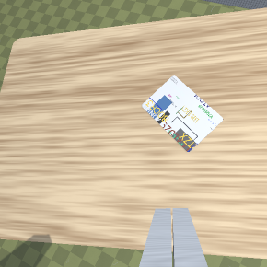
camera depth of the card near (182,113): 39.3 cm
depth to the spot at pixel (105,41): 47.5 cm
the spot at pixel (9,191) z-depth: 44.0 cm
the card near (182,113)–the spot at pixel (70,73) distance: 17.2 cm
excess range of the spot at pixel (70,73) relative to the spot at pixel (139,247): 12.2 cm
